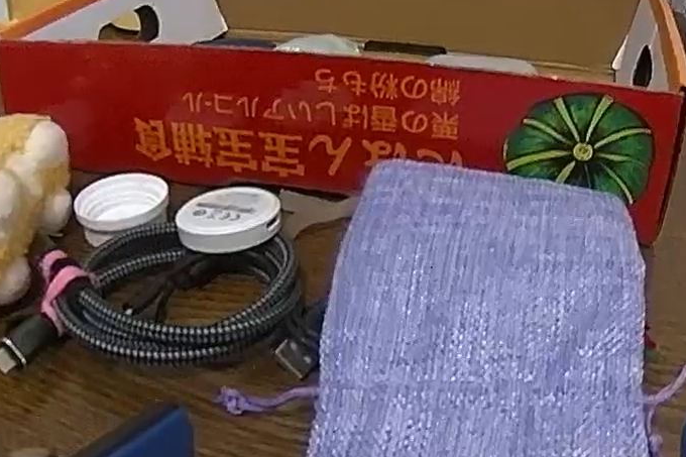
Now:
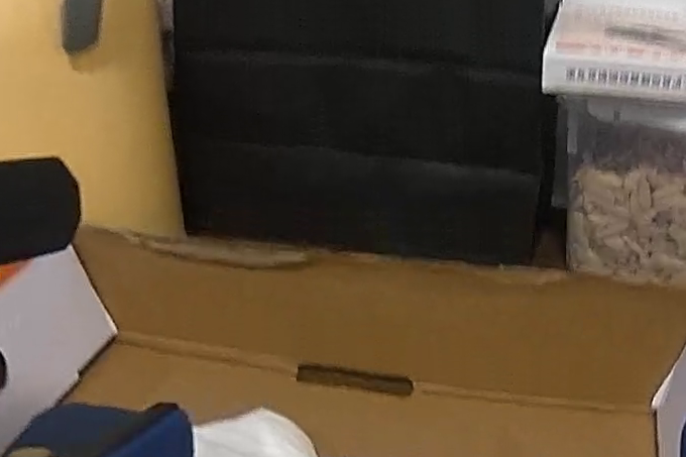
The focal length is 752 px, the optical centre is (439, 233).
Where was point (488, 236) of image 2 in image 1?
out of view
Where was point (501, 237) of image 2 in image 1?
out of view
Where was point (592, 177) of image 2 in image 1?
out of view
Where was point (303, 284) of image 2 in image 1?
out of view
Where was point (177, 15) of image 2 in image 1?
out of view
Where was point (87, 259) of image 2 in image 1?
out of view
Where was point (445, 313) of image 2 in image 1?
out of view
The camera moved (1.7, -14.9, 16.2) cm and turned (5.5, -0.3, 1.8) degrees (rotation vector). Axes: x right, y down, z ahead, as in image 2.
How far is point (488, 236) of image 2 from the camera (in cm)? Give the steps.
Match in image 1: out of view, so can't triangulate
Depth ≈ 47.4 cm
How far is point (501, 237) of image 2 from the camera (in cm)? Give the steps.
Match in image 1: out of view, so can't triangulate
Depth ≈ 47.2 cm
